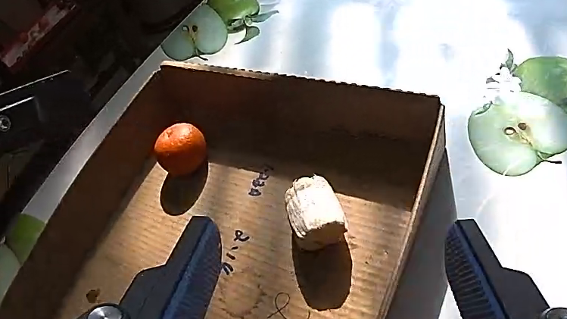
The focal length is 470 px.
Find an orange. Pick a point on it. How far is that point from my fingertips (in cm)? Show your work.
Where the fingertips would meet: pixel (334, 233), depth ≈ 12.9 cm
Orange: pixel (179, 148), depth ≈ 27.0 cm
Ahead = object depth - fingertip depth = 27.0 - 12.9 = 14.1 cm
Right of the fingertips ≈ -9.2 cm
Down from the fingertips ≈ -1.1 cm
Distance = sqrt(ahead^2 + right^2 + down^2) = sqrt(14.1^2 + (-9.2)^2 + (-1.1)^2) = 16.9 cm
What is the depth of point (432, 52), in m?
0.299
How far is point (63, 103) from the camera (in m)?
0.128
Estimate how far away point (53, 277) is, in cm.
24.1
